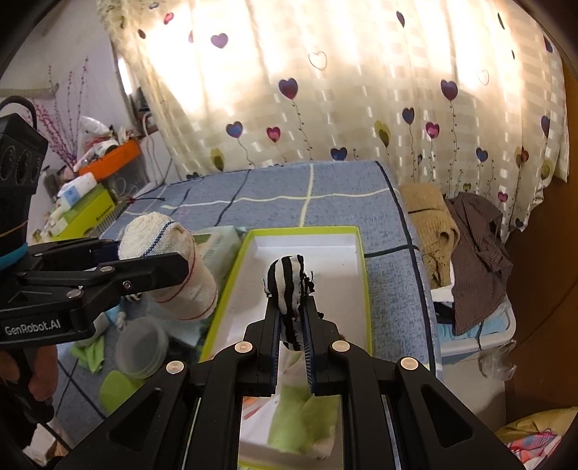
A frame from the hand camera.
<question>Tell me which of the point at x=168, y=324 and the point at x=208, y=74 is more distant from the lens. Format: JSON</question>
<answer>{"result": "point at x=208, y=74"}</answer>
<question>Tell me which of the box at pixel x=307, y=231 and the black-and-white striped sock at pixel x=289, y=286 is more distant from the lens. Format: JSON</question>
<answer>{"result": "box"}</answer>
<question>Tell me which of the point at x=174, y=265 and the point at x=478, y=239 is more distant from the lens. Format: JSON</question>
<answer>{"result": "point at x=478, y=239"}</answer>
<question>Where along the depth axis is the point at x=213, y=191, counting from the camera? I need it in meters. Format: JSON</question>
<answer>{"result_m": 0.525}</answer>
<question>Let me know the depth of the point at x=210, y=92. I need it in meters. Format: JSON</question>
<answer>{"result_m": 0.475}</answer>
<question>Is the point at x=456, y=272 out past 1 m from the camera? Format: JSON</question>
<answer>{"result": false}</answer>
